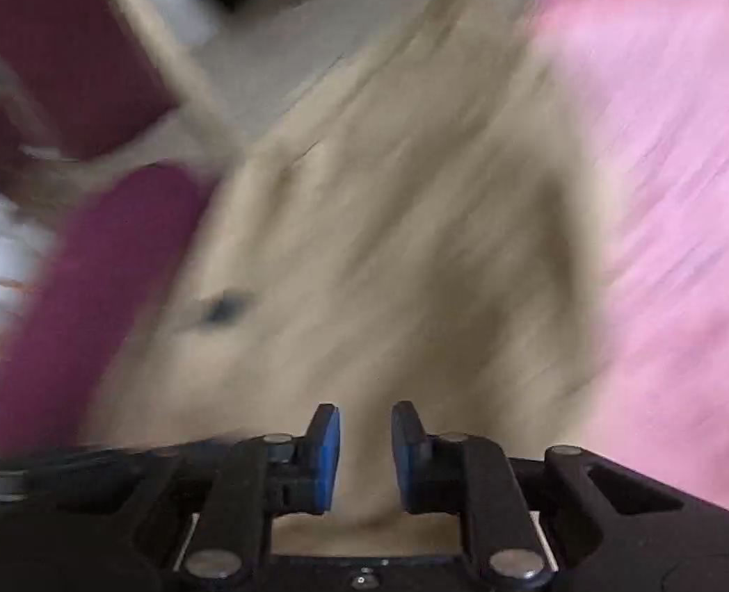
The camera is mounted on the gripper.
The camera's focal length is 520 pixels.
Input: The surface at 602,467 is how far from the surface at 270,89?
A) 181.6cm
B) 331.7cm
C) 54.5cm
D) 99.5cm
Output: A
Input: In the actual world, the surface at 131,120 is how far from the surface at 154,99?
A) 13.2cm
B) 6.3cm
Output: B
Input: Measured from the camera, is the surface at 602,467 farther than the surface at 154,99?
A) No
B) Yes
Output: A
